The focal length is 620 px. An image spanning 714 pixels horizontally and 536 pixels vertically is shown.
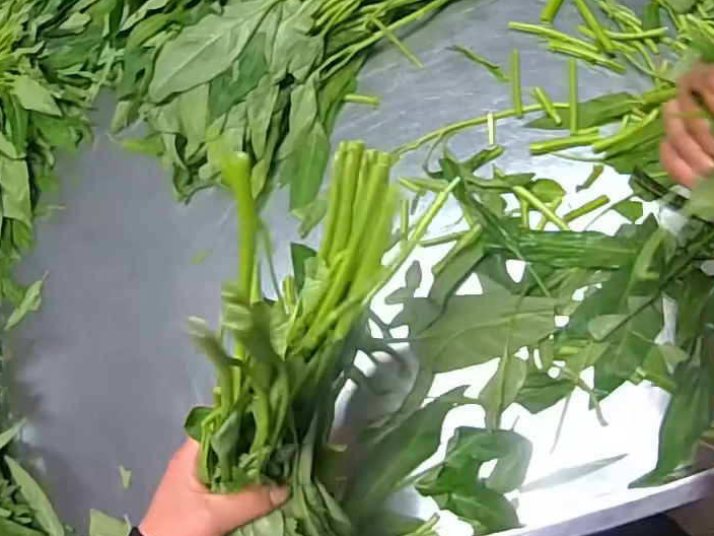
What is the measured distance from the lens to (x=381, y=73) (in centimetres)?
60.8

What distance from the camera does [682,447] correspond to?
0.45m

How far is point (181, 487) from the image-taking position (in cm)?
38.7

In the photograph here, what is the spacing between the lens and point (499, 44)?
57.3cm

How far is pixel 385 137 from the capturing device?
0.59 meters

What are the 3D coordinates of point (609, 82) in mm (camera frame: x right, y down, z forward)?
(238, -177, 537)

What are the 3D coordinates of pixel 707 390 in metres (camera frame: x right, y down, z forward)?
(0.290, 0.100, 0.450)

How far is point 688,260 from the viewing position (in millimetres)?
471

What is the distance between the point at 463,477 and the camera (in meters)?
0.50

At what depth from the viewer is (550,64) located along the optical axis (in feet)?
1.82

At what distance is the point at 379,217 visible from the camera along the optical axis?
13.46 inches
